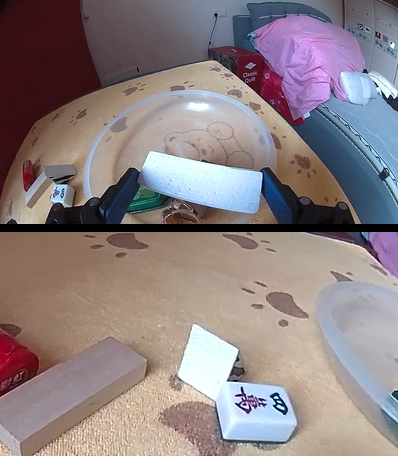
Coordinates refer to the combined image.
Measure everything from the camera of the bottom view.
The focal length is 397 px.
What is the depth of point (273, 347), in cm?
27.8
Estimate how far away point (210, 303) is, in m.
0.304
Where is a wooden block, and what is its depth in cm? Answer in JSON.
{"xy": [67, 397], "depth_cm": 19.1}
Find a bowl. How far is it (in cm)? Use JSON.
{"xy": [346, 297], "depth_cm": 30.1}
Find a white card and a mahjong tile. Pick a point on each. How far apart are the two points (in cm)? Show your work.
White card: at (205, 358), depth ≈ 21.4 cm
Mahjong tile: at (254, 411), depth ≈ 20.1 cm
Difference in the image plane ≈ 3.7 cm
Depth difference = 21.4 − 20.1 = 1.3 cm
Distance = √(difference in the image plane² + depth difference²) = √(3.7² + 1.3²) = 3.9 cm
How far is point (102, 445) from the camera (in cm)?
19.3
